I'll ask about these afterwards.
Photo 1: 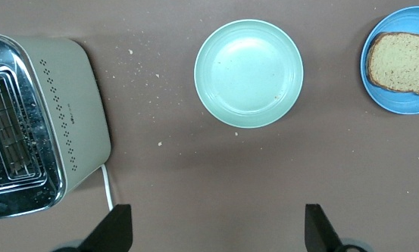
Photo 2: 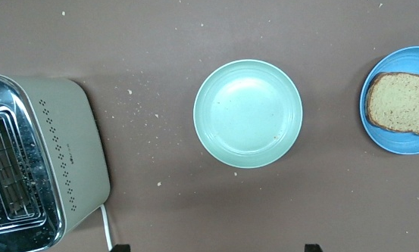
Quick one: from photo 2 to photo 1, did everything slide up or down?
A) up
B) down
A
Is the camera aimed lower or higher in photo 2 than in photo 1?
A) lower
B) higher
B
